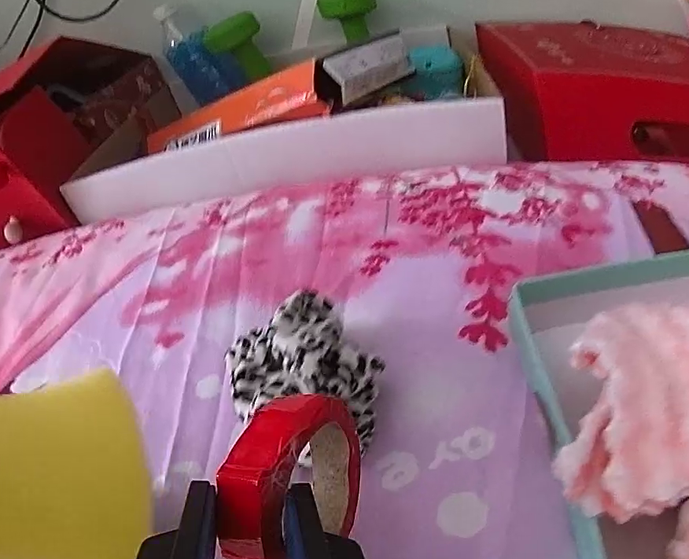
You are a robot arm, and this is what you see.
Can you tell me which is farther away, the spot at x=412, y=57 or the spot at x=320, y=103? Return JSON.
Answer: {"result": "spot at x=412, y=57"}
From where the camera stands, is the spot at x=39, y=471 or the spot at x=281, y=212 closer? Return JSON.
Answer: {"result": "spot at x=39, y=471"}
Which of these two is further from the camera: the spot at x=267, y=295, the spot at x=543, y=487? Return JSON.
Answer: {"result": "spot at x=267, y=295"}
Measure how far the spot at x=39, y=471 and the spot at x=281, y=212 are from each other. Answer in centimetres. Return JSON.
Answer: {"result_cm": 25.0}
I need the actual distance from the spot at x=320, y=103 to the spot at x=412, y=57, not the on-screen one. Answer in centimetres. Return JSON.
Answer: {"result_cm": 24.1}
